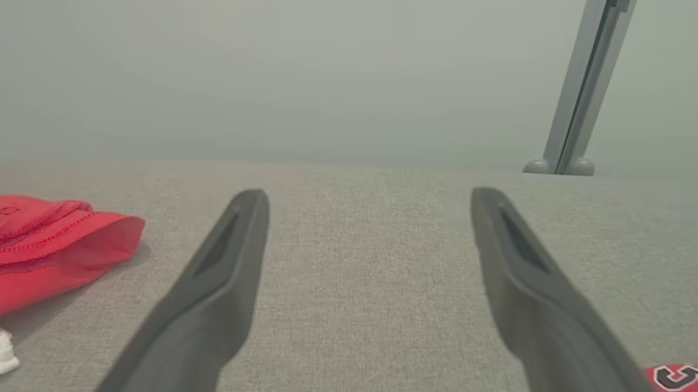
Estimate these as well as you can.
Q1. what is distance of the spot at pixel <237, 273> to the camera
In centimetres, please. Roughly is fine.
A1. Roughly 8 cm from the viewpoint.

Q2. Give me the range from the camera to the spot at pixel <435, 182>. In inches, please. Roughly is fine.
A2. That's 17 in.

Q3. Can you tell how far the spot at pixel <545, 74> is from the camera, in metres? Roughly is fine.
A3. It's roughly 0.70 m from the lens.

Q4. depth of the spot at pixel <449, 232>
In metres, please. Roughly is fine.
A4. I'd estimate 0.37 m.

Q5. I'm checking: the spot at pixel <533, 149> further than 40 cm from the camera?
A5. Yes

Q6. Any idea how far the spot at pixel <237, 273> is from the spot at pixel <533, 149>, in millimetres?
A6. They're about 747 mm apart.

